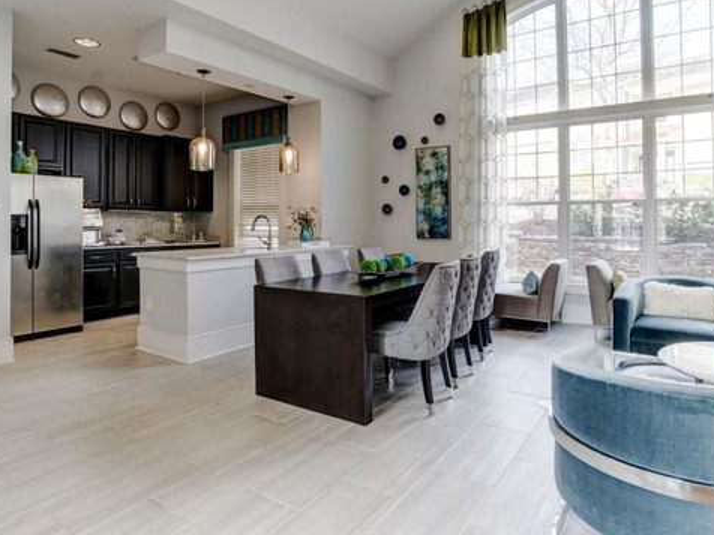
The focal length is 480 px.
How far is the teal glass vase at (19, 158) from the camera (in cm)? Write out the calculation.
Edge pixels: (20, 140), (20, 173)
Physical size ≈ 34.5 cm
Apparent size = 173 − 140 = 33 px
Distance = focal length × physical size / apparent size = 480 × 34.5 / 33 = 501.8 cm
